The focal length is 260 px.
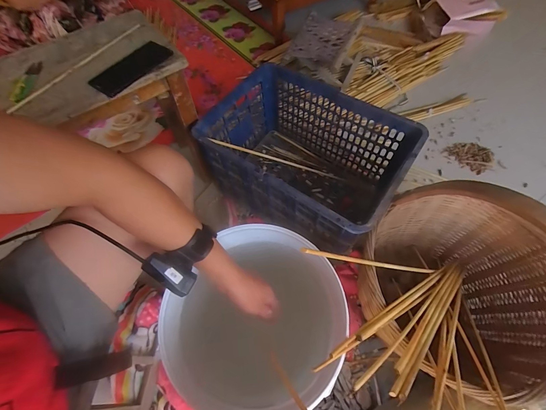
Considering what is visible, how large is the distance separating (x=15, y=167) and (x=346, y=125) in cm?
72.4

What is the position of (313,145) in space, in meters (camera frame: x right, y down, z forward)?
(0.145, -0.213, 0.950)

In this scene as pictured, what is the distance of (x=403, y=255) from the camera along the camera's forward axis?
0.812 metres

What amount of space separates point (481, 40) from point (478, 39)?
0.040 feet

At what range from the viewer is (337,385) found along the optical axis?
0.604 meters

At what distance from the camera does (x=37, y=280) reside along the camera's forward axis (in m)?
0.346

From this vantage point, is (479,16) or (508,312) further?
(479,16)

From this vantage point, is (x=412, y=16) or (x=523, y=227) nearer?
(x=523, y=227)

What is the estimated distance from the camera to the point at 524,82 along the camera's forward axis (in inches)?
44.96

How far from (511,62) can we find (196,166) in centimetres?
147.5

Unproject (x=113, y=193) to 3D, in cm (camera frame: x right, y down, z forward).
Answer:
(-17.9, -1.3, 29.6)

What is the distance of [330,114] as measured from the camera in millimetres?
795

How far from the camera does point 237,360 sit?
0.454 m

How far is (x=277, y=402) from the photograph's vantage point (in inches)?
16.74

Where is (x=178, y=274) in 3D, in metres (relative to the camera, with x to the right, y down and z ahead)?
(-0.128, 0.094, 0.358)

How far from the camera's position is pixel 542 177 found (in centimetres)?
91.5

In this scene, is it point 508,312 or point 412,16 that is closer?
point 508,312

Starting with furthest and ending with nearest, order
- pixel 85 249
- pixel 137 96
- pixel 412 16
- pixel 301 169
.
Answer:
pixel 412 16
pixel 301 169
pixel 137 96
pixel 85 249

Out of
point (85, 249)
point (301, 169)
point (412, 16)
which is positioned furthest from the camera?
point (412, 16)

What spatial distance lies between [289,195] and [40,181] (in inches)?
17.61

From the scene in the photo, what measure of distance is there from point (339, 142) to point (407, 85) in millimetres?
569

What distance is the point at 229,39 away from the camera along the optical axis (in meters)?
1.375

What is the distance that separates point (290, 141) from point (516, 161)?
82.7 centimetres
